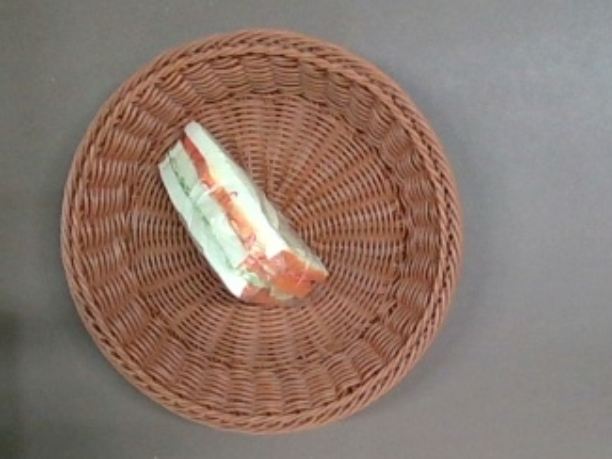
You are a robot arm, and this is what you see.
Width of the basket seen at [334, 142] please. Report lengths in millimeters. Approximately 292 mm
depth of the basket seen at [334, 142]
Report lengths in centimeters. Approximately 55.9 cm
